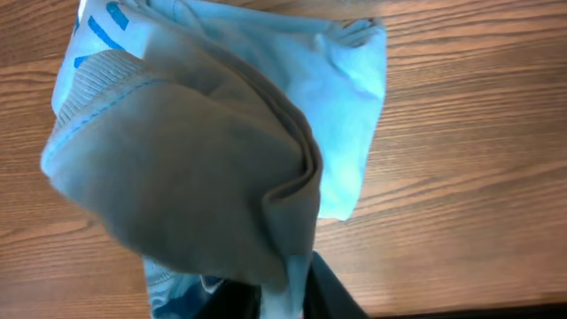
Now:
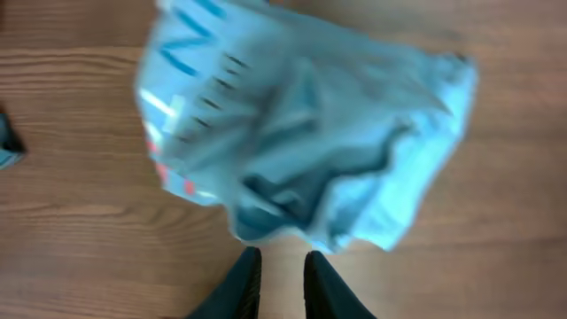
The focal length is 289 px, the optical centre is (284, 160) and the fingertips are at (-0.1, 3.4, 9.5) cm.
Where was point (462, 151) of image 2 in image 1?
[395, 112]
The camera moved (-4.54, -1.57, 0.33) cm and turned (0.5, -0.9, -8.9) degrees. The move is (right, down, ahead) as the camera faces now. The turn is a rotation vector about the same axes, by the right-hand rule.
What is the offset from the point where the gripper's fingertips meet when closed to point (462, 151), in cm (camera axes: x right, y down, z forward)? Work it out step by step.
Match in image 1: (395, 112)
Lens distortion: small
Without the rotation = (395, 112) rotated by (-0.5, 0.9, 8.9) degrees = (406, 132)
Shift in x = 406 − 462 = -56 px
Pixels from centre = 406 − 284 = 122 px
Depth = (focal length × move right − pixels from centre × move ahead) / shift = (289 × (-4.54) − 122 × 0.33) / (-56) = (-1312.06 − 40.26) / (-56) = -1352.32 / (-56) = 24.1 cm
Right of the camera ≈ 15.0 cm
Down from the camera ≈ -0.8 cm
From the fingertips = (right, down, depth) − fingertips = (15.0, -0.8, 24.1) − (-0.1, 3.4, 9.5) = (15.1, -4.2, 14.6) cm
If I closed now, would that point be between the fingertips? no
